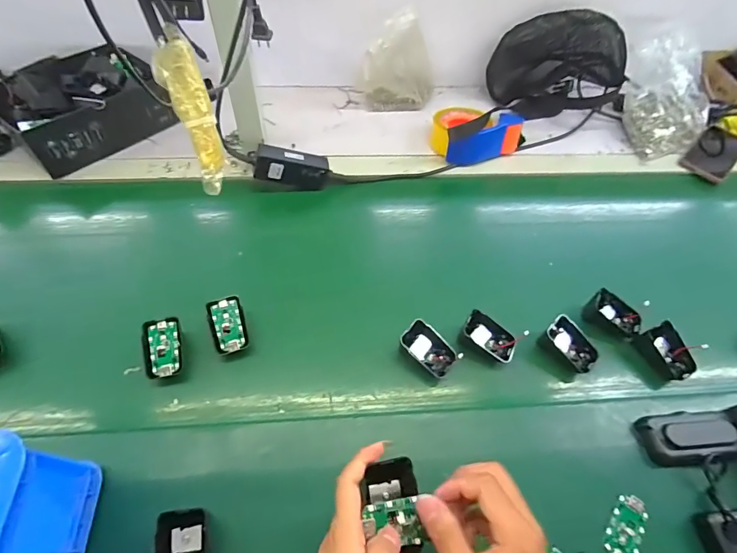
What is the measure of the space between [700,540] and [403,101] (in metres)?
0.780

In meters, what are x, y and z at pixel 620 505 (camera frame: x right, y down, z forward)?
(0.266, 0.241, 0.440)

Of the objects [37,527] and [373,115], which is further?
[373,115]

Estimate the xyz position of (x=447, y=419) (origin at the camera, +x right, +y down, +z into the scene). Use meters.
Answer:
(0.091, 0.163, 0.469)

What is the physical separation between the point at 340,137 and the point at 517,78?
407 mm

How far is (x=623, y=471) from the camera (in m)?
0.465

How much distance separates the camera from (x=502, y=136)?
2.290 ft

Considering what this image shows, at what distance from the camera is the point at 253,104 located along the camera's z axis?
0.577 meters

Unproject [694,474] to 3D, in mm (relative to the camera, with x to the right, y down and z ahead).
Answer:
(360, 217, 460)

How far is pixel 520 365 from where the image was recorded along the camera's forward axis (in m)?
0.529

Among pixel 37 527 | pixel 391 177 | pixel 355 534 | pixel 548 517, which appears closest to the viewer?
pixel 355 534

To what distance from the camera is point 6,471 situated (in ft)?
0.949

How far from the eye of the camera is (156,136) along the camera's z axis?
0.721 meters

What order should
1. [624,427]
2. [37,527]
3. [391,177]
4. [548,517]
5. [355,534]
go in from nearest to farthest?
[355,534] < [37,527] < [548,517] < [624,427] < [391,177]

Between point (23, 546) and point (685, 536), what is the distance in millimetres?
614

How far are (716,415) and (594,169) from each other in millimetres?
479

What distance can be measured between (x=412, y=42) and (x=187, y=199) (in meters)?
0.496

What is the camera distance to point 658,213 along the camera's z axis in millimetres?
680

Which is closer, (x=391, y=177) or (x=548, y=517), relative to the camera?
(x=548, y=517)

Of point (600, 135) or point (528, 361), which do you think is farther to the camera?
point (600, 135)

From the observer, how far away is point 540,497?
0.443m

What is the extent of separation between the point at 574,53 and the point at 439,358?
2.374ft

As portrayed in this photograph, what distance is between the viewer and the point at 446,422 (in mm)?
468
